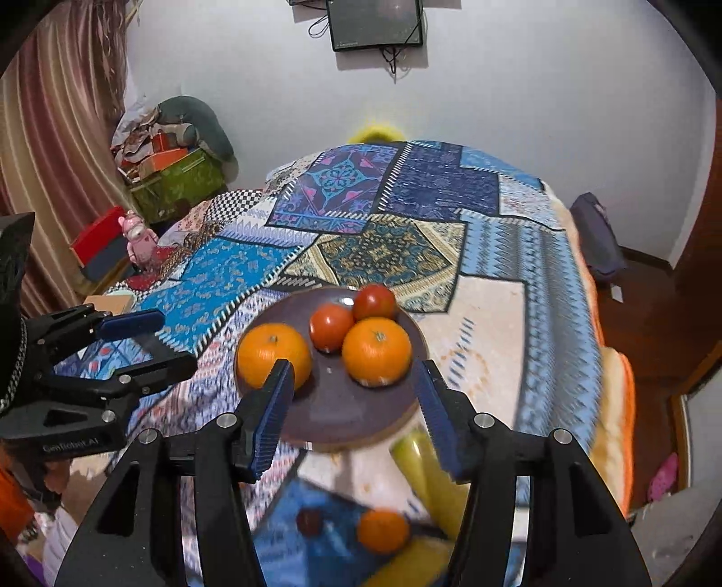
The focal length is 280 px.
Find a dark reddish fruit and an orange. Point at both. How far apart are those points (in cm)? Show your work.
Dark reddish fruit: at (374, 300), depth ~ 28.4 cm
Orange: at (266, 343), depth ~ 23.2 cm
Gap across the image ~ 10.4 cm
Depth gap = 28.4 - 23.2 = 5.2 cm
Total distance = sqrt(gap across the image**2 + depth gap**2) = sqrt(10.4**2 + 5.2**2) = 11.6 cm
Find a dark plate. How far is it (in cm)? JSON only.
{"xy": [334, 412], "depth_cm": 24.0}
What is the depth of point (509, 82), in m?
0.805
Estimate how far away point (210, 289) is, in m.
0.383
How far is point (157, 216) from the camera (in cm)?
130.2
